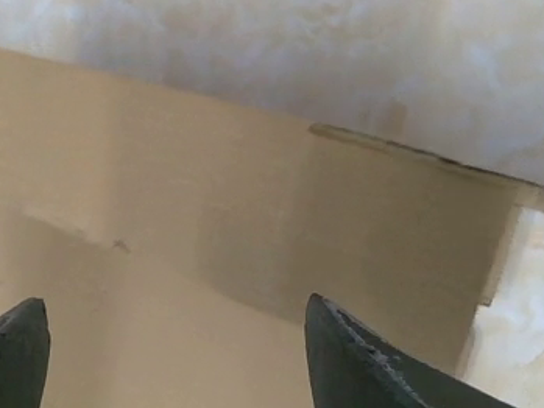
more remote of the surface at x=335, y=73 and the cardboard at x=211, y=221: The surface at x=335, y=73.
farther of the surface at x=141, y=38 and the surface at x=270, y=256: The surface at x=141, y=38.
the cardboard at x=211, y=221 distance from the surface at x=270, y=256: 2.3 centimetres.
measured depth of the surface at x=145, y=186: 20.4 centimetres.
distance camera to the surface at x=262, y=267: 18.7 centimetres.
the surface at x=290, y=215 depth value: 18.4 centimetres.
